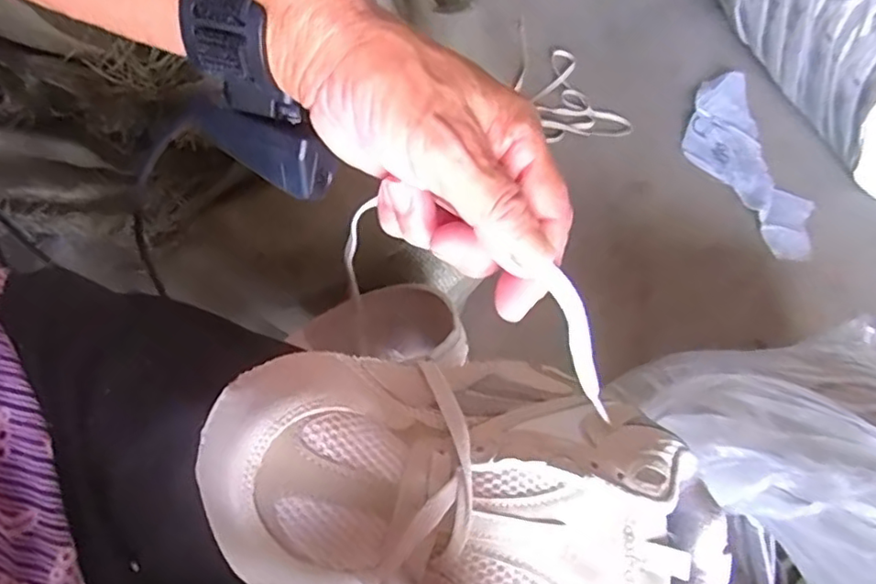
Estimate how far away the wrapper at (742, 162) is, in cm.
84.4
